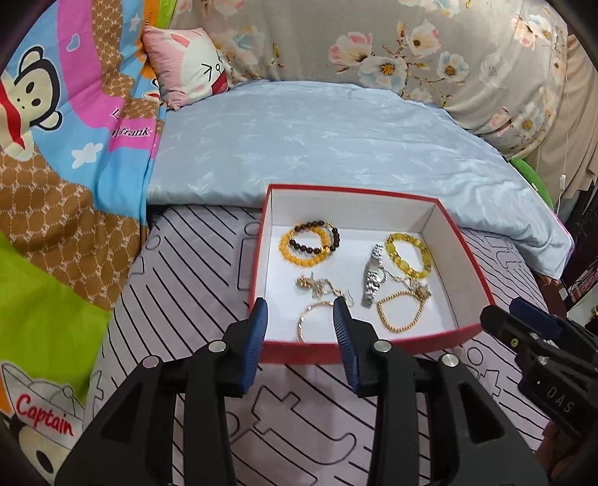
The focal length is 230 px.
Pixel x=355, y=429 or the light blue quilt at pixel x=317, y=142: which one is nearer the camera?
pixel x=355, y=429

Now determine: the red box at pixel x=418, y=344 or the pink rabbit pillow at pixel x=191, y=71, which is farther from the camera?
the pink rabbit pillow

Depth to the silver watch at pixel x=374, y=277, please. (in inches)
9.7 in

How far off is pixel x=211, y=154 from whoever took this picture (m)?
0.354 m

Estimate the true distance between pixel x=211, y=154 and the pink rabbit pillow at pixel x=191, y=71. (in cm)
49.5 cm

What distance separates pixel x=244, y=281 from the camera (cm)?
23.9 cm

